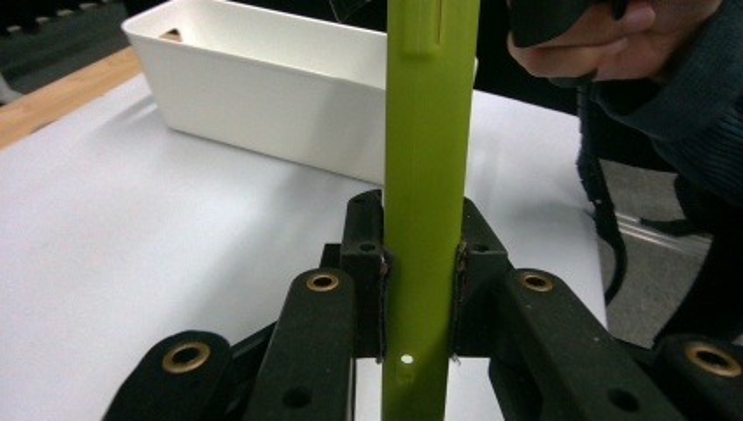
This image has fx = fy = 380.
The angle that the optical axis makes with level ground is 46 deg.
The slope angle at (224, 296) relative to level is 0 deg.
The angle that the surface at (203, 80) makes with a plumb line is 2 deg.
